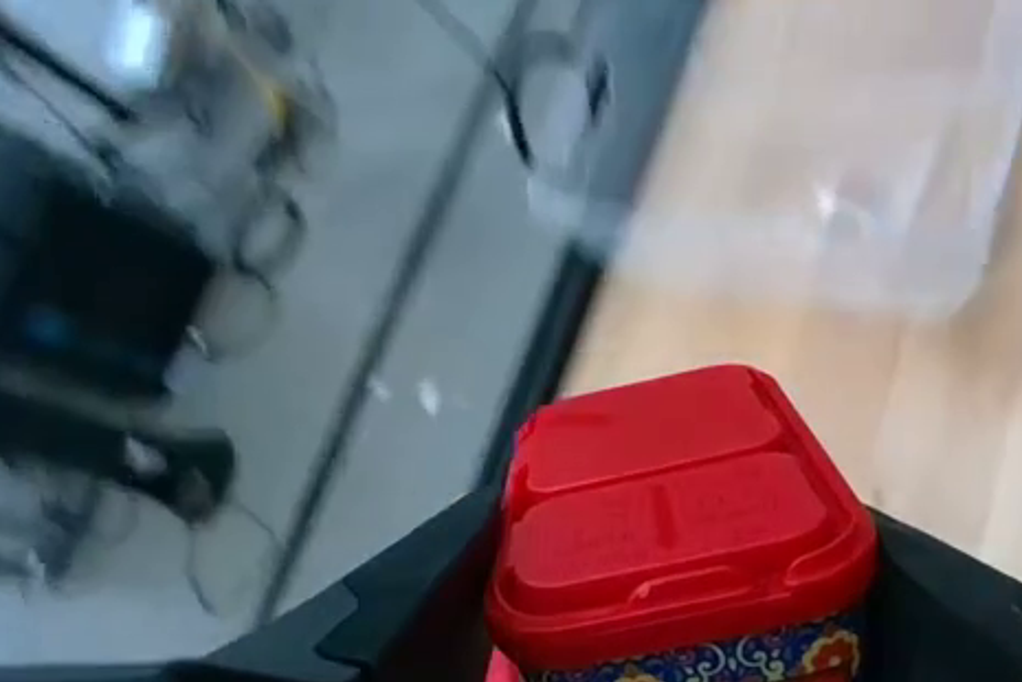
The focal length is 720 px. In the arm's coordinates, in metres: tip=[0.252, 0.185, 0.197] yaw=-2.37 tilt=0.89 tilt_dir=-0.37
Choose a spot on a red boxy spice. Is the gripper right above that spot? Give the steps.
Red boxy spice: at (680, 518)
Going straight down, the gripper lands at: (660, 527)
Error right in the image ~ 0.011 m
Error up in the image ~ -0.006 m
Image right, in the arm's axes = (cos(yaw), sin(yaw)) = (cos(-2.37), sin(-2.37)) = (-0.717, -0.697)
Image up, in the arm's axes = (-sin(yaw), cos(yaw)) = (0.697, -0.717)
Move = error right * image right + error up * image up = 0.011 * (-0.717, -0.697) + (-0.006) * (0.697, -0.717) = (-0.012, -0.003) m
Target = tip + move = (0.252, 0.185) + (-0.012, -0.003) = (0.240, 0.182) m
Distance to move = sqrt((-0.012)**2 + (-0.003)**2) = 0.012 m
Lined up (within 0.02 m)? 0.012 < 0.02, so yes
